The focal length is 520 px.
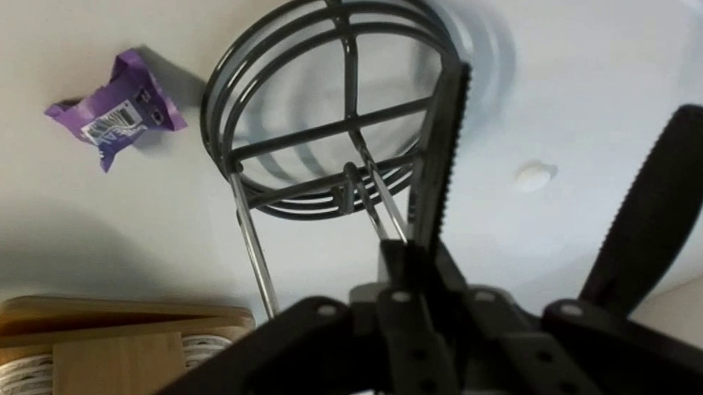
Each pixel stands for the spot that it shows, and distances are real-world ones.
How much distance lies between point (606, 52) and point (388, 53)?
177mm

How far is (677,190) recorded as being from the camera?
0.154 m

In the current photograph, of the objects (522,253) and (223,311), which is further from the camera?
(522,253)

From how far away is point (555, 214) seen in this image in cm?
57.1

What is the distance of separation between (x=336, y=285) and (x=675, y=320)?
25.82 inches

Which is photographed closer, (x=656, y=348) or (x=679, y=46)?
(x=656, y=348)

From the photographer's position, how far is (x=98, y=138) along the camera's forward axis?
27.1 cm

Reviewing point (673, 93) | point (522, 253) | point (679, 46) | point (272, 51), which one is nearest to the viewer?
point (272, 51)

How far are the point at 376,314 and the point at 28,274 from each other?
34.0 cm

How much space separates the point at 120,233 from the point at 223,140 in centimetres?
11.9

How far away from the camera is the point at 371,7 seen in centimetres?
27.8

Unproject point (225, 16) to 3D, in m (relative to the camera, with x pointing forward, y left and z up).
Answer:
(0.270, 0.065, 0.093)

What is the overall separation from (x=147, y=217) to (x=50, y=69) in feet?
0.428

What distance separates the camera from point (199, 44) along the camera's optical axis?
10.90 inches

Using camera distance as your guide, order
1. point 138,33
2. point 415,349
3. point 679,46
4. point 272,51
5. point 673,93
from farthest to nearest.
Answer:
1. point 673,93
2. point 679,46
3. point 272,51
4. point 138,33
5. point 415,349

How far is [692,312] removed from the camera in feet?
2.881

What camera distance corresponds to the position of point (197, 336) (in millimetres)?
436

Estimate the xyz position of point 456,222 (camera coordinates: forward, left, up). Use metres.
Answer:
(0.514, -0.101, -0.025)

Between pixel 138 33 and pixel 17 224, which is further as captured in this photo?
pixel 17 224

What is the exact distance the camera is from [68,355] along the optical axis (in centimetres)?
37.8

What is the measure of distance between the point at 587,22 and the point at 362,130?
16.5 centimetres

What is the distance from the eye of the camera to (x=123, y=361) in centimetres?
39.1

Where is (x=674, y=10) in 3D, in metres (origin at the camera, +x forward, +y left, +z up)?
(0.387, -0.224, 0.130)
